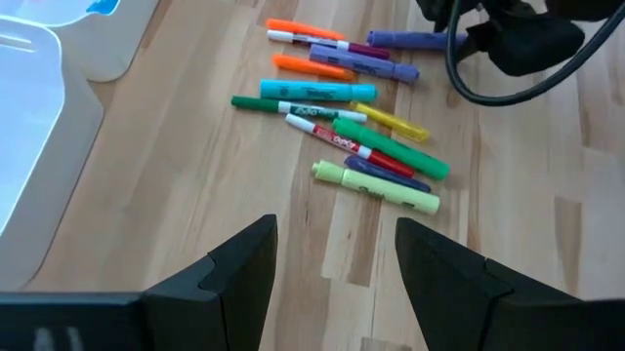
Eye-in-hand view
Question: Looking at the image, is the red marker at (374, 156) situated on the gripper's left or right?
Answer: Right

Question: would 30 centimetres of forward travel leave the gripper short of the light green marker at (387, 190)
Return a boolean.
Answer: False

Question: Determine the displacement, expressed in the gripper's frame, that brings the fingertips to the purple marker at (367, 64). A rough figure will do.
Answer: 5 centimetres right, 5 centimetres up and 27 centimetres forward

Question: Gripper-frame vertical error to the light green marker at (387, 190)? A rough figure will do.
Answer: 6 centimetres down

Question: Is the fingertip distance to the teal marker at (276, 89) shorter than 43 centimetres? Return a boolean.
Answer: True

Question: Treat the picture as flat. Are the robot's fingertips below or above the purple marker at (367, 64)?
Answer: Below

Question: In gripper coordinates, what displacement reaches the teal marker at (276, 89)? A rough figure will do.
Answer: 5 centimetres left, 3 centimetres up and 23 centimetres forward

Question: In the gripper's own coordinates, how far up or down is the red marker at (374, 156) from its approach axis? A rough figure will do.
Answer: 3 centimetres down

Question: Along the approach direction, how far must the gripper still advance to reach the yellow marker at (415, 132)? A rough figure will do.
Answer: 23 centimetres

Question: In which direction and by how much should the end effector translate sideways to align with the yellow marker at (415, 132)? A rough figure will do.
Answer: 9 centimetres right

